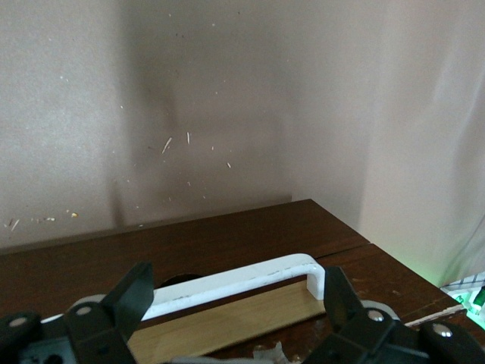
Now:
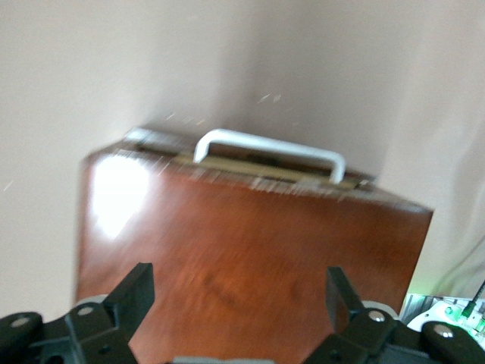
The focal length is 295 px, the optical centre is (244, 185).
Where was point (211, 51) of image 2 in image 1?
[43, 95]
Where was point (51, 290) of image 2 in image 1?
out of view
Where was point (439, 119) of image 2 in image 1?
[428, 92]
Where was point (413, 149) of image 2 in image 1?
[399, 143]
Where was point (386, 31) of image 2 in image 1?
out of view
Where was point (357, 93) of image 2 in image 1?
[311, 91]
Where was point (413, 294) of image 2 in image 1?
hidden
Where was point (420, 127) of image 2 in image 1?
[404, 110]
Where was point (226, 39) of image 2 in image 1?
[64, 66]
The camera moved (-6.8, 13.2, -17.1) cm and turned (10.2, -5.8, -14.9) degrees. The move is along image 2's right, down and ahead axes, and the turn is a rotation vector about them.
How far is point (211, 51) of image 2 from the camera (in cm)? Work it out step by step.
Match in image 1: (43, 95)
Lens distortion: small
With the camera's turn undone = (43, 95) rotated by (-10.2, 5.8, 14.9) degrees = (112, 113)
Parallax in x = 112 - 211 = -99 px
Pixels from centre = 112 - 244 = -132 px
Depth = (focal length · move right - pixels from centre · move ahead) / parallax = (295 · (-6.8) - (-132) · (-17.1)) / (-99) = (-2006 - 2257.2) / (-99) = -4263.2 / (-99) = 43.1 cm
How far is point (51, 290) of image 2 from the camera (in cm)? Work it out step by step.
Match in image 1: out of view, so can't triangulate
Depth by eye ≈ 46.4 cm
